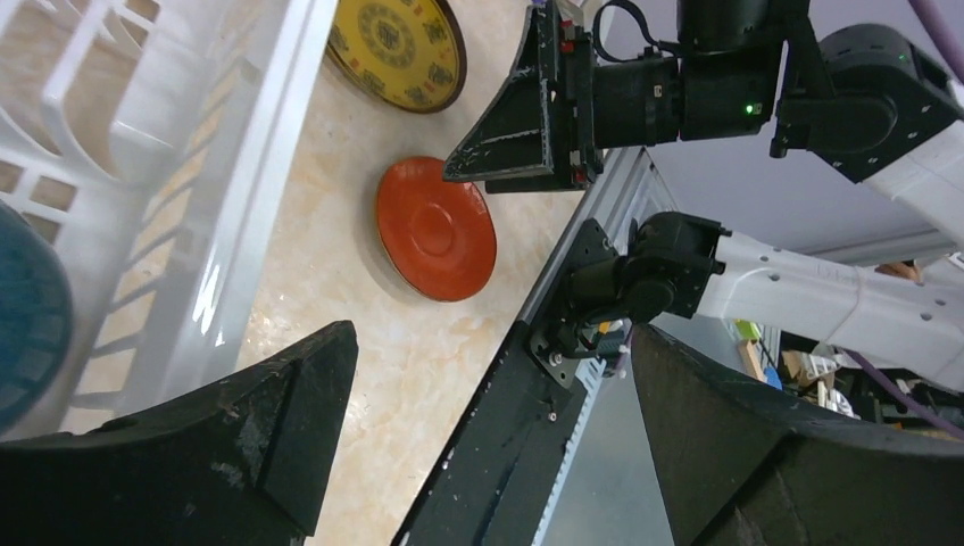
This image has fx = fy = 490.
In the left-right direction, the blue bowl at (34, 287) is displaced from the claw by 17 cm left.
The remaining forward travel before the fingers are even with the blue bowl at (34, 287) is 3 cm.
